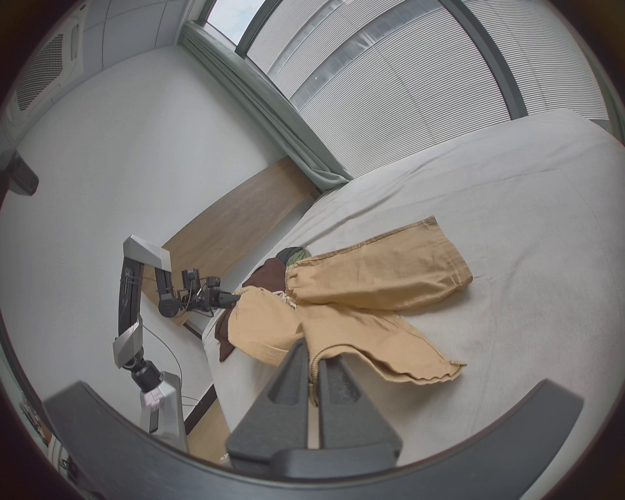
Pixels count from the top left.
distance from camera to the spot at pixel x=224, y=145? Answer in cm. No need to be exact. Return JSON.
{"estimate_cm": 106}
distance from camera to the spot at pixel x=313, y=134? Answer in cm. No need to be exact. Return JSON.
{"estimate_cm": 112}
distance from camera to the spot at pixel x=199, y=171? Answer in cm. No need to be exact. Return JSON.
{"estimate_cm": 96}
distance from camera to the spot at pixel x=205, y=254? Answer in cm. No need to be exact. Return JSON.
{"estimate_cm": 91}
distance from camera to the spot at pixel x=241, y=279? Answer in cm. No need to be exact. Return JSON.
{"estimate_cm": 104}
